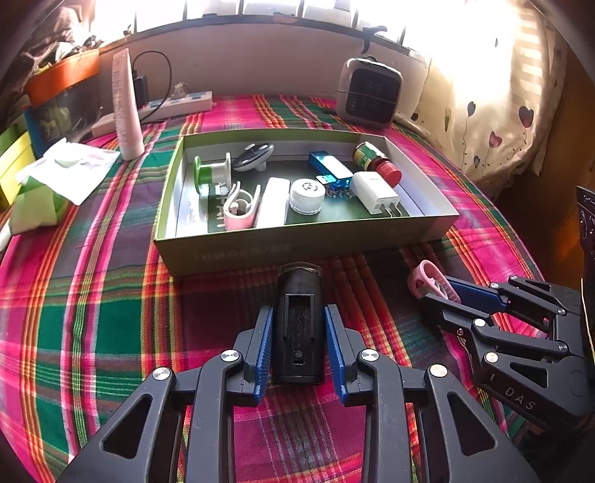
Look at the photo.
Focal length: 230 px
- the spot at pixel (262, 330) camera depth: 0.095 metres
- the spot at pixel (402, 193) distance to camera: 0.235 metres
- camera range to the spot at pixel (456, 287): 0.137 metres
